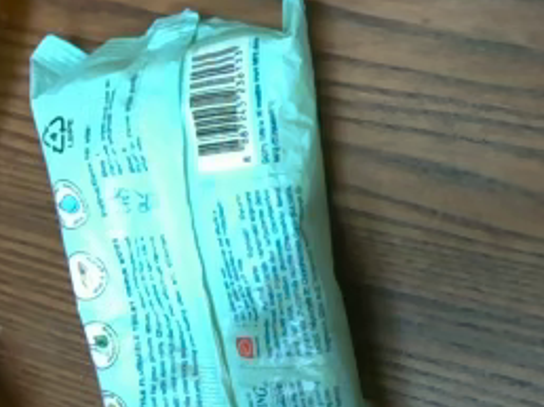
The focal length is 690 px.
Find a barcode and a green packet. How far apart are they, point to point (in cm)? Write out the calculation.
Barcode: pixel (216, 102), depth: about 15.3 cm
Green packet: pixel (173, 112), depth: about 15.7 cm
Offset in the image plane: about 1.1 cm
Depth offset = 15.7 - 15.3 = 0.4 cm
Distance = sqrt(offset in the image plane^2 + depth offset^2) = sqrt(1.1^2 + 0.4^2) = 1.2 cm
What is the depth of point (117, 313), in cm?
17.8
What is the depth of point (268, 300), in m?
0.161
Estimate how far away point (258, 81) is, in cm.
15.1
